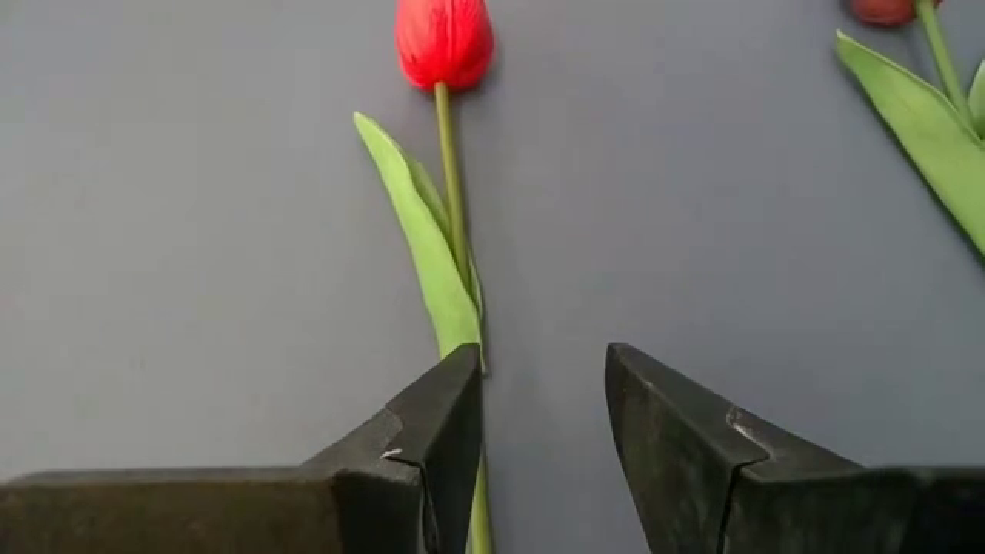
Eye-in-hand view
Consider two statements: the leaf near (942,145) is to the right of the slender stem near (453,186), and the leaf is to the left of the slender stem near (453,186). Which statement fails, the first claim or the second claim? the second claim
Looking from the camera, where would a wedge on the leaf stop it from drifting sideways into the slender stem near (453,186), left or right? left
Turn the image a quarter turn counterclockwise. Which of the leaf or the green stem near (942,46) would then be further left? the green stem
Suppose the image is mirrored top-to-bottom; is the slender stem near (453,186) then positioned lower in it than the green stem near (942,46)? no
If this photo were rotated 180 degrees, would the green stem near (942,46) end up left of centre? yes
